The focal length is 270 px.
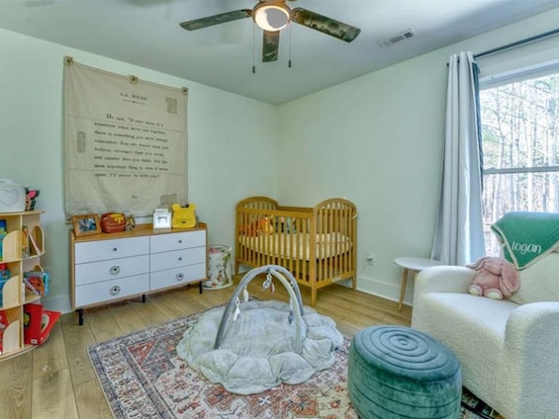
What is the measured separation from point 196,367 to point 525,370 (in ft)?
5.24

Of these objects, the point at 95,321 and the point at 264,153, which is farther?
the point at 264,153

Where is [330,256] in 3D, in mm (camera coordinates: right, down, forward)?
(508, 461, 2683)

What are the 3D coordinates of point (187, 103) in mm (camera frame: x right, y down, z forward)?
(-1031, -1197, 3111)

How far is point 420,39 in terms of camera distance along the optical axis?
7.25 ft

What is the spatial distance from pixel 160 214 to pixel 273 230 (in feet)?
3.75

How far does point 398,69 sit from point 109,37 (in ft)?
8.39

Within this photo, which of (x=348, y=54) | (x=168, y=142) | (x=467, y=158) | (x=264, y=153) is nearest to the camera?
(x=467, y=158)

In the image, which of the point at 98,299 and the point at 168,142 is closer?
the point at 98,299

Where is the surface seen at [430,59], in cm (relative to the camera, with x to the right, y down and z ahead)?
(135, -133, 242)

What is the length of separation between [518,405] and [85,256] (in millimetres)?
2756

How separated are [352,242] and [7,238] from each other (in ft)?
9.16

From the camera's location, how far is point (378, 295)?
282cm

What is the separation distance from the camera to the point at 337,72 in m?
2.86

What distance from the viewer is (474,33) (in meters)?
2.11

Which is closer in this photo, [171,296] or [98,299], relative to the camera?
[98,299]

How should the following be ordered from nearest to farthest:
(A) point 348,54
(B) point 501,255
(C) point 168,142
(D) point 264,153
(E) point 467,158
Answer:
(B) point 501,255 → (E) point 467,158 → (A) point 348,54 → (C) point 168,142 → (D) point 264,153

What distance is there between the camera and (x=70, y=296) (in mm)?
2423

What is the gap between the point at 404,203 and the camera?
2.64 metres

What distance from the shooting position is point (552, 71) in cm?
187

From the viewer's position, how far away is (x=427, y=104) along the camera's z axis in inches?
96.7

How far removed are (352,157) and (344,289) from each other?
1.47 m

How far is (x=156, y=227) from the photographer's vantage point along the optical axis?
2.72 m
